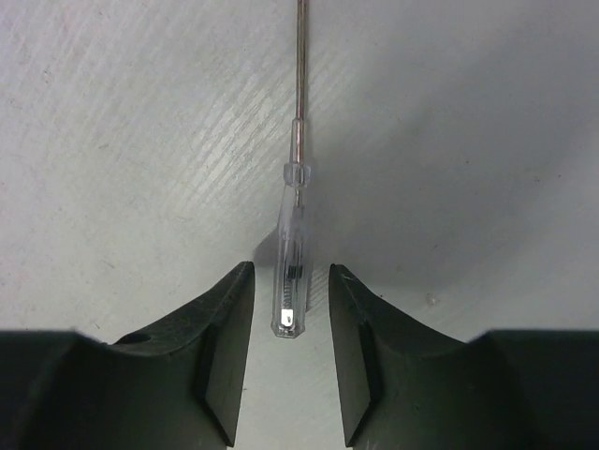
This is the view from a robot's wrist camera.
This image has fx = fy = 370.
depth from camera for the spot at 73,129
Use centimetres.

14.4 centimetres.

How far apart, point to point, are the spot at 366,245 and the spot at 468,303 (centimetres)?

Just about 4.7 centimetres.

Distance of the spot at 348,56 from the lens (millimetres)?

I'd estimate 119 millimetres.

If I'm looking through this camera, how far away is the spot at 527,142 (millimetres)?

120 millimetres, roughly.

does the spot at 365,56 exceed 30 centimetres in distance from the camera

no

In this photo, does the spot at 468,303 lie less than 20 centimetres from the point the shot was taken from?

yes

